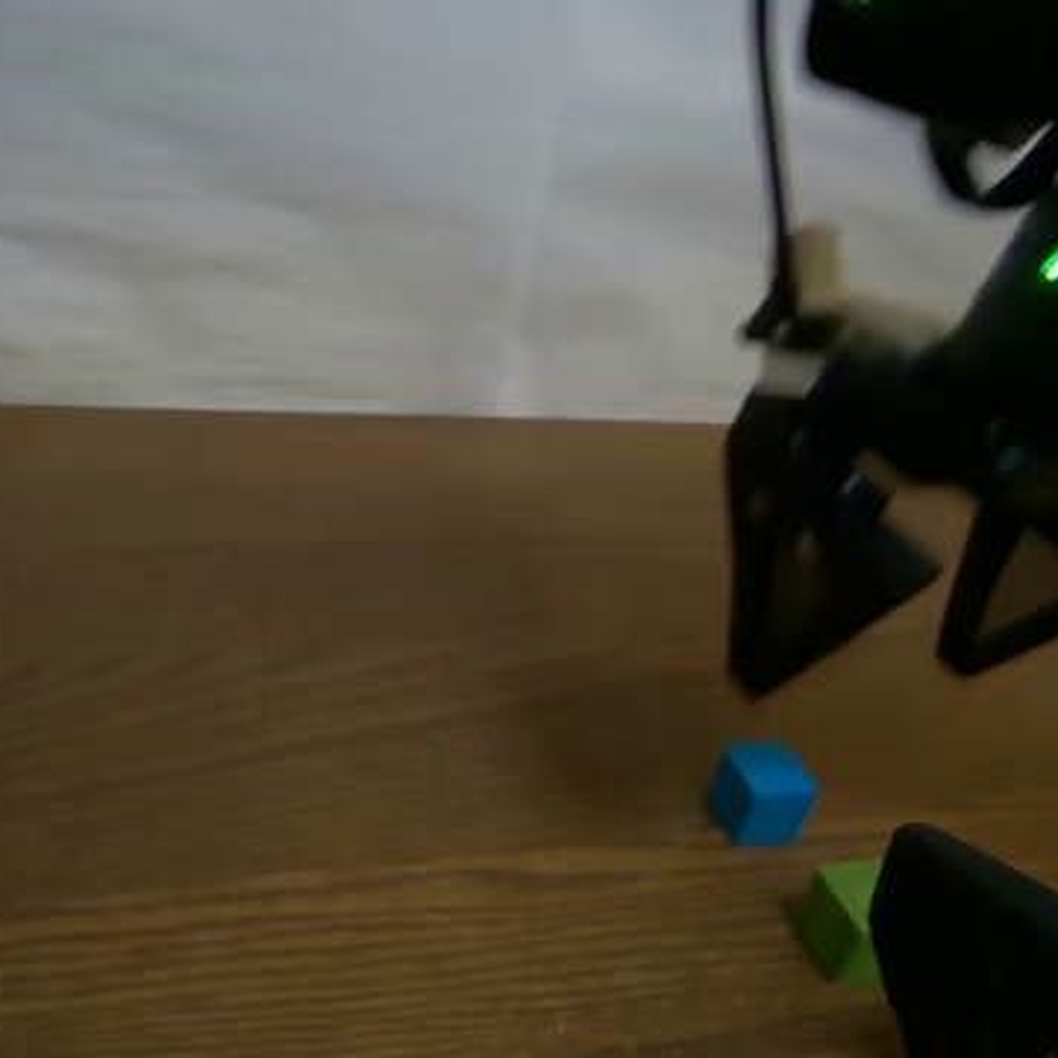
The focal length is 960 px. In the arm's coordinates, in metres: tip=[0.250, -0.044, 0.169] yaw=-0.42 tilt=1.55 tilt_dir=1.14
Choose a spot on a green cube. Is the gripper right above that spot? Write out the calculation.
Green cube: at (833, 912)
Where the gripper would land: below the image
Offset right in the image ≈ 0.151 m
Offset up in the image ≈ 0.153 m
Image right, in the arm's axes = (cos(yaw), sin(yaw)) = (cos(-0.42), sin(-0.42)) = (0.913, -0.408)
Image up, in the arm's axes = (-sin(yaw), cos(yaw)) = (0.408, 0.913)
Move = offset right * image right + offset up * image up = 0.151 * (0.913, -0.408) + 0.153 * (0.408, 0.913) = (0.200, 0.078) m
New position = tip + move = (0.250, -0.044) + (0.200, 0.078) = (0.450, 0.034) m
Length of the move = sqrt(0.200^2 + 0.078^2) = 0.215 m
Lined up (within 0.02 m)? 0.215 >= 0.02, so no
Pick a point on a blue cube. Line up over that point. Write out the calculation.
Blue cube: at (762, 794)
Where the gripper would land: below the image
Offset right in the image ≈ 0.138 m
Offset up in the image ≈ 0.199 m
Image right, in the arm's axes = (cos(yaw), sin(yaw)) = (cos(-0.42), sin(-0.42)) = (0.913, -0.408)
Image up, in the arm's axes = (-sin(yaw), cos(yaw)) = (0.408, 0.913)
Move = offset right * image right + offset up * image up = 0.138 * (0.913, -0.408) + 0.199 * (0.408, 0.913) = (0.207, 0.125) m
New position = tip + move = (0.250, -0.044) + (0.207, 0.125) = (0.457, 0.081) m
Length of the move = sqrt(0.207^2 + 0.125^2) = 0.242 m
Lined up before moving (within 0.02 m)? 0.242 >= 0.02, so no
